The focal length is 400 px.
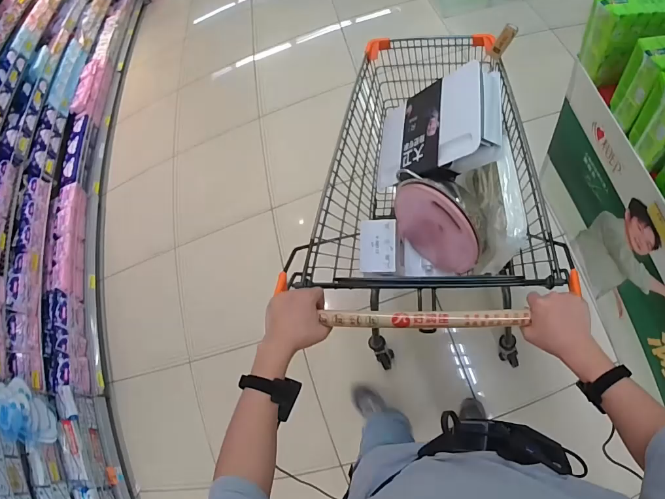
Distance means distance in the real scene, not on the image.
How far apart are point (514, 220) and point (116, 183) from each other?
7.744ft

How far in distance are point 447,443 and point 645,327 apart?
0.948 m

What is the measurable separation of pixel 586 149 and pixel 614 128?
0.797 ft

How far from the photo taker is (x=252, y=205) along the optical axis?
195.1 centimetres

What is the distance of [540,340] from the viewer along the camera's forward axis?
0.491m

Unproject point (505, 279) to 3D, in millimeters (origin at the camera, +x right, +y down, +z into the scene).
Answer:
(294, 55, 643)

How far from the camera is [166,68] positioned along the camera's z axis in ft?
8.333

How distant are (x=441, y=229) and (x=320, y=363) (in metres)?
0.855

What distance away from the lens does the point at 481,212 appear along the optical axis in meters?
1.009

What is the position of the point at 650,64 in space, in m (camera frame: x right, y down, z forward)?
(0.655, -0.396, 0.586)

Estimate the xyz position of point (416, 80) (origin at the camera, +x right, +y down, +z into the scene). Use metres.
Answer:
(0.261, -0.560, 1.226)

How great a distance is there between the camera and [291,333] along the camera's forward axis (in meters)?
0.585

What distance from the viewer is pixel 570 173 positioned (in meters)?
1.220

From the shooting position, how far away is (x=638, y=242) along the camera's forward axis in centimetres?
89.0

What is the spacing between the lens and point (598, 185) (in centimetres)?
104.4

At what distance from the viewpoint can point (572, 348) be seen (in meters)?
0.456

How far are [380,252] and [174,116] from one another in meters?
1.953

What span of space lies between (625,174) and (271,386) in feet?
3.227
